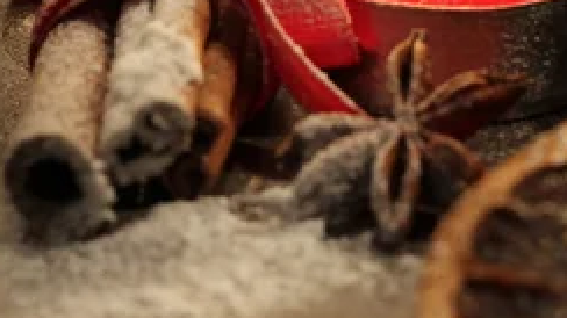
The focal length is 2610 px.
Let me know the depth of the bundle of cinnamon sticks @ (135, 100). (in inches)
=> The depth is 12.0 in.
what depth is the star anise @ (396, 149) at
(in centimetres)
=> The camera is 30.8 cm from the star anise @ (396, 149).
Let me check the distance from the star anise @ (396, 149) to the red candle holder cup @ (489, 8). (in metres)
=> Best guess: 0.027 m.
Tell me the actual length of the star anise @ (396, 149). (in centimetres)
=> 3.1 cm end to end.
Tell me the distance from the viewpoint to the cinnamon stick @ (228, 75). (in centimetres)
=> About 32.4 cm from the camera.
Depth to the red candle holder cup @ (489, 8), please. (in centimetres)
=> I'd say 32.7 cm.
